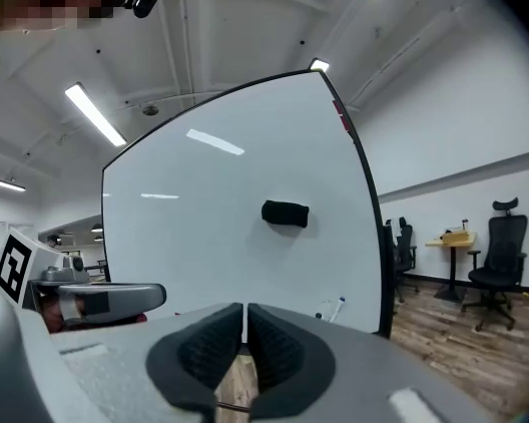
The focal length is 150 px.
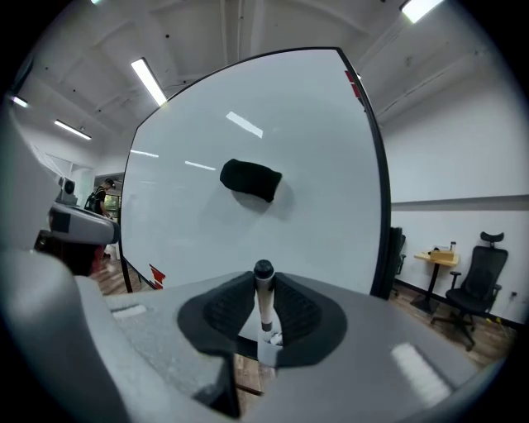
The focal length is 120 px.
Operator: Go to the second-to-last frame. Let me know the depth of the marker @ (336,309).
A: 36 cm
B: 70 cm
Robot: A
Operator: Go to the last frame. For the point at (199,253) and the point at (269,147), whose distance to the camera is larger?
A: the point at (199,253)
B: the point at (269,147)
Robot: A
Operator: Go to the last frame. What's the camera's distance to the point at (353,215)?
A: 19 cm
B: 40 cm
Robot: A
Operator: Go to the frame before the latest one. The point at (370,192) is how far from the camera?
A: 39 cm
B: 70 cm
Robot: A
